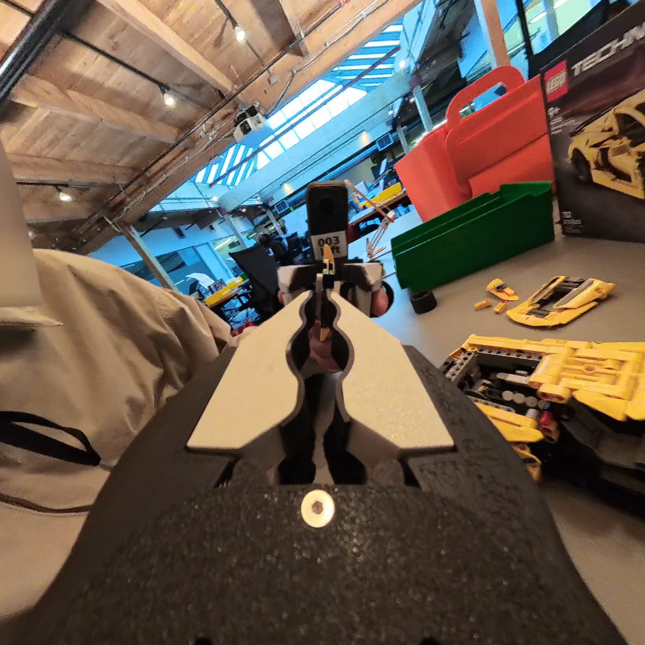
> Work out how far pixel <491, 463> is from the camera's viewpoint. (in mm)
60mm
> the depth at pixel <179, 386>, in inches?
17in
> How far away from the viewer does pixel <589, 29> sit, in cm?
89cm
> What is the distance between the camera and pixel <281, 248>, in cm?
440cm
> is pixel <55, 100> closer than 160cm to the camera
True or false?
false
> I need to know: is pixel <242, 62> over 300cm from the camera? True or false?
true
